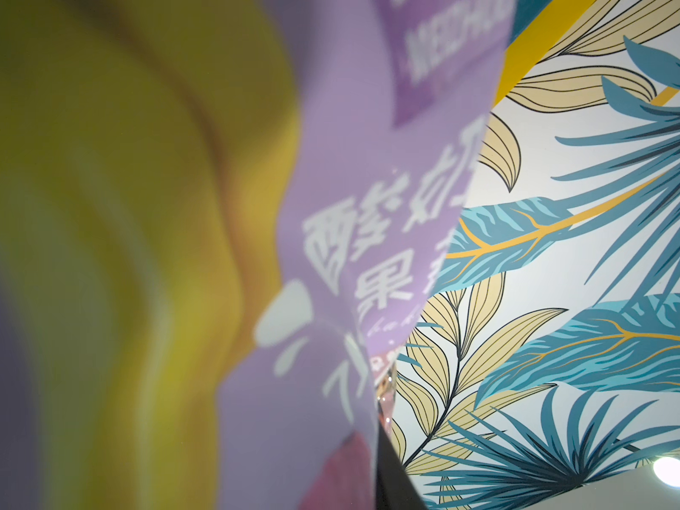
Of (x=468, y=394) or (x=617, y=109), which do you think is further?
(x=468, y=394)

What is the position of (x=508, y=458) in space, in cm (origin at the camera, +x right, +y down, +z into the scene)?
(38.6, 44.0, 70.4)

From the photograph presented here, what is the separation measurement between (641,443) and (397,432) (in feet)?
1.566

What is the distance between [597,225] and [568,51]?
0.851 feet

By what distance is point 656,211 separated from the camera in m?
0.493

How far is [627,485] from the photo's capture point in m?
0.674

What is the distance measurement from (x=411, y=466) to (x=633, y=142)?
775mm

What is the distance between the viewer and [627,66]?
17.17 inches

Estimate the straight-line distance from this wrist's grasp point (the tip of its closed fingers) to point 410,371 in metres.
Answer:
0.631

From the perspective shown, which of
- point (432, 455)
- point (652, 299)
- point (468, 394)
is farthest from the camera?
point (432, 455)

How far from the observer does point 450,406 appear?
0.683 meters

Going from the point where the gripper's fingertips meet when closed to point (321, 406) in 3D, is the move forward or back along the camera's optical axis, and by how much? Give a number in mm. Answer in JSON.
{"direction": "back", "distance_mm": 37}

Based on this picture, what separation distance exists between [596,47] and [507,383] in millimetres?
565

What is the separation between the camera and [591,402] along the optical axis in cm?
62.3

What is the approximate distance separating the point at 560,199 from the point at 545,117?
12.9cm

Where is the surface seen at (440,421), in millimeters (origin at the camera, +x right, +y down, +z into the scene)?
(234, 365, 702)

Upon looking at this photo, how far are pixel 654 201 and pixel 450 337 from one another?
37.9 cm

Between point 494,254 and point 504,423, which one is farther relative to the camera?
point 504,423

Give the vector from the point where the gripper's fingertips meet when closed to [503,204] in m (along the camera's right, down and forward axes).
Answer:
(0.289, -0.132, 0.428)

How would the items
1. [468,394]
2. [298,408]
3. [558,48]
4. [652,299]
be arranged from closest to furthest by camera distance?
[298,408], [558,48], [652,299], [468,394]

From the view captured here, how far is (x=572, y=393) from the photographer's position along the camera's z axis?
623 millimetres

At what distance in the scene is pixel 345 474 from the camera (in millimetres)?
64

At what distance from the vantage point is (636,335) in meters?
0.563

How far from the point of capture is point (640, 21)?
1.372 ft

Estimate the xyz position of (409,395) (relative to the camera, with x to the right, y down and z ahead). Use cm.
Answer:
(16.0, 30.8, 69.4)

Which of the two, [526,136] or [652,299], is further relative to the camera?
[652,299]

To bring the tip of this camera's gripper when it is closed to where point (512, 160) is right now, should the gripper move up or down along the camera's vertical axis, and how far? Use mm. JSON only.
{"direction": "up", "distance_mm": 196}
